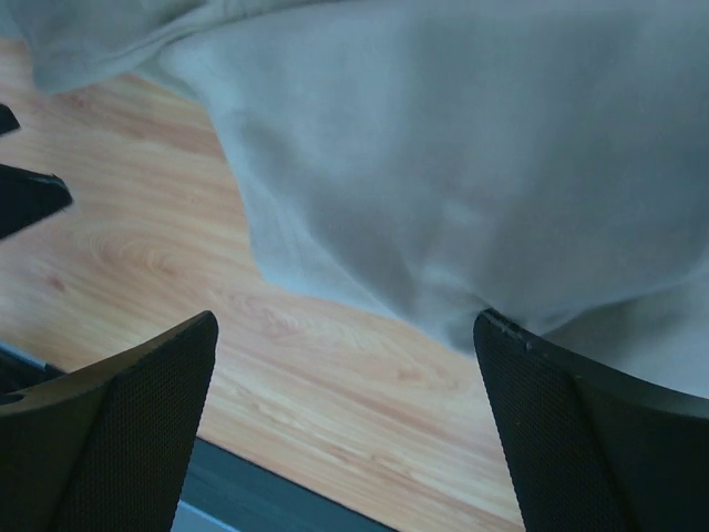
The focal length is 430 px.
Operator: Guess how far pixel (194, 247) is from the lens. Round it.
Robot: ~26 cm
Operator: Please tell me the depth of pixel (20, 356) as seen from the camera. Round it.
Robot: ~42 cm
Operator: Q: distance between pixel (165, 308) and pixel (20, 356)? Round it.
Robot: ~25 cm
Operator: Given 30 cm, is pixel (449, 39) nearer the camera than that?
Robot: yep
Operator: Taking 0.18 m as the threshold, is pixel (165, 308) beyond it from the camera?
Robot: yep
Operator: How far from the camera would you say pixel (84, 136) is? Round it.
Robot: ~25 cm
